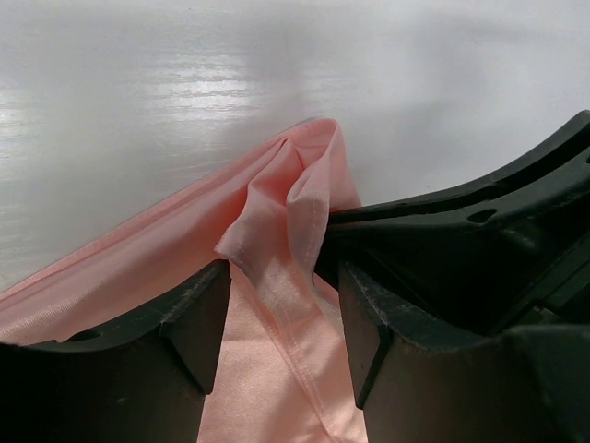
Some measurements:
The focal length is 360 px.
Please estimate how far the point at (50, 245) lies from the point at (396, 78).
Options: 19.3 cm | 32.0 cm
19.3 cm
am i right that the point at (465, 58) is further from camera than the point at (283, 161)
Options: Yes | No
Yes
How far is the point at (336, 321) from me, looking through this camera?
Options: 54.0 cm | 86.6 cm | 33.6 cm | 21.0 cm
21.0 cm
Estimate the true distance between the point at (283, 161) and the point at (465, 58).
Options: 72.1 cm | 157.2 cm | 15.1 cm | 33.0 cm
15.1 cm
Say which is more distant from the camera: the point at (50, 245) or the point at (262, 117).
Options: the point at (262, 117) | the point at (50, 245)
the point at (262, 117)
